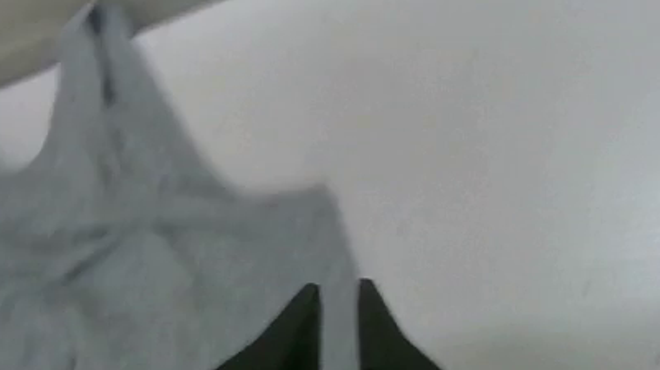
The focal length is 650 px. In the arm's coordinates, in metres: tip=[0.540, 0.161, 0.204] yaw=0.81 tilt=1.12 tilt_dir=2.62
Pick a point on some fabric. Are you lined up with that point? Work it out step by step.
Fabric: at (124, 272)
Where the gripper would land if it went straight down: (516, 317)
Error right in the picture ≈ -0.244 m
Error up in the picture ≈ 0.034 m
Picture right, in the arm's axes = (cos(yaw), sin(yaw)) = (cos(0.81), sin(0.81)) = (0.689, 0.724)
Picture up, in the arm's axes = (-sin(yaw), cos(yaw)) = (-0.724, 0.689)
Move = error right × picture right + error up × picture up = -0.244 × (0.689, 0.724) + 0.034 × (-0.724, 0.689) = (-0.193, -0.153) m
New position = tip + move = (0.540, 0.161) + (-0.193, -0.153) = (0.347, 0.008) m
Distance to move = √((-0.193)² + (-0.153)²) = 0.246 m
Lined up (within 0.02 m)? 0.246 ≥ 0.02, so no
